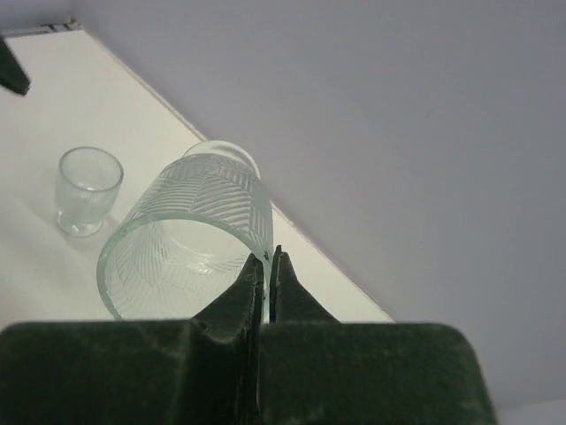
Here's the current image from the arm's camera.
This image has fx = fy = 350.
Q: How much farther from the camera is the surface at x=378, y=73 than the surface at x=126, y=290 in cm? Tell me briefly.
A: The depth of the surface at x=378, y=73 exceeds that of the surface at x=126, y=290 by 34.7 centimeters.
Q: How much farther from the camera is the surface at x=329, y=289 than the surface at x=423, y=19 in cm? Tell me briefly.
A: The depth of the surface at x=329, y=289 exceeds that of the surface at x=423, y=19 by 20.9 centimeters.
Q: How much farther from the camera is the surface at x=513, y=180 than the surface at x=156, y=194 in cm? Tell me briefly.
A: The depth of the surface at x=513, y=180 exceeds that of the surface at x=156, y=194 by 34.0 centimeters.
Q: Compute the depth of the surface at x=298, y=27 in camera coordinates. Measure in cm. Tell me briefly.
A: Looking through the camera, the surface at x=298, y=27 is about 51.4 centimeters away.
